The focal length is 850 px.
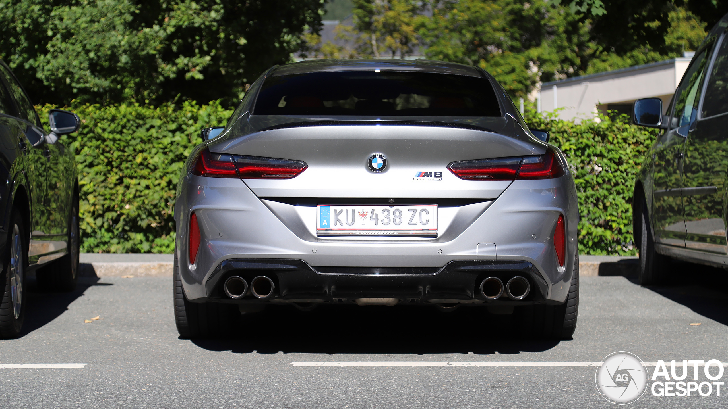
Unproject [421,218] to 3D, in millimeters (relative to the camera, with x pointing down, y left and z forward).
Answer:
(65, -270, 4023)

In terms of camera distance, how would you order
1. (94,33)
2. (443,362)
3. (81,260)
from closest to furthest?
(443,362) < (81,260) < (94,33)

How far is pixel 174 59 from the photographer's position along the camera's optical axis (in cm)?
1989

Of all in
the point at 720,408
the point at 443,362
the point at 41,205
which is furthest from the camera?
the point at 41,205

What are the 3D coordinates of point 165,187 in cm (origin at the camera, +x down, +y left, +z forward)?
(-19, 216, 932)

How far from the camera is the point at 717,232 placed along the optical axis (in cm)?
550

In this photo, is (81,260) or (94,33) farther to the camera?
(94,33)

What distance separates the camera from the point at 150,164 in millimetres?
9312

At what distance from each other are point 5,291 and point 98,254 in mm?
4274

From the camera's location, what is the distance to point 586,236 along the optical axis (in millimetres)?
9484

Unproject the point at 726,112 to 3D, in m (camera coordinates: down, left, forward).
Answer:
(-0.59, -2.33, 5.49)

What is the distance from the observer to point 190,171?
4344 mm

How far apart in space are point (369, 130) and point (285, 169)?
1.47 ft

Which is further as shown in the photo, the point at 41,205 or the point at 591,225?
the point at 591,225

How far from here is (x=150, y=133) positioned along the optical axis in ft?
30.5

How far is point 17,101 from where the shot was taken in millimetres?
6102

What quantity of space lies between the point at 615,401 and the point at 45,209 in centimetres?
399

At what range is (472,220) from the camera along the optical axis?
403cm

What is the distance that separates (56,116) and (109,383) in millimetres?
3225

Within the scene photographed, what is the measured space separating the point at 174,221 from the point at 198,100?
12344 millimetres

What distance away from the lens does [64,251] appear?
21.8ft

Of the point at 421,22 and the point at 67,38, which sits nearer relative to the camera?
the point at 67,38

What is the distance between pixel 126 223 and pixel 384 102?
17.5ft
